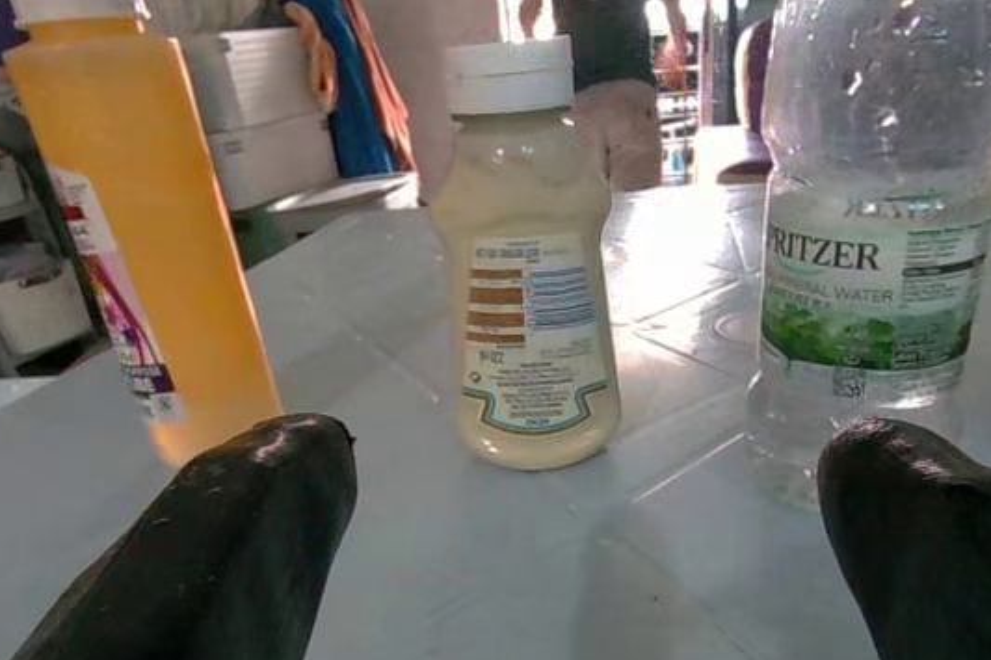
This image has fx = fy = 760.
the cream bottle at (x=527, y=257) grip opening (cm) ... 5
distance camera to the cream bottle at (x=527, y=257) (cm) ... 24
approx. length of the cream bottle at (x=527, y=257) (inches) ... 5
